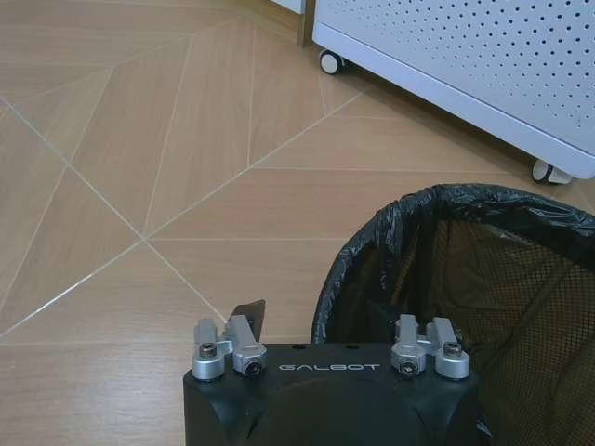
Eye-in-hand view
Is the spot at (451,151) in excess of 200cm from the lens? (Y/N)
N
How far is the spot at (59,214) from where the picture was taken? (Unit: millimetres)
About 533mm
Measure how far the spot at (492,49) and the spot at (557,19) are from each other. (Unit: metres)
About 0.084m
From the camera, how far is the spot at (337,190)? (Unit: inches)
About 23.0in
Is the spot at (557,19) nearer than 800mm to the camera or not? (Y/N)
Y
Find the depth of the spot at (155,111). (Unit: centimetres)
About 67.4cm
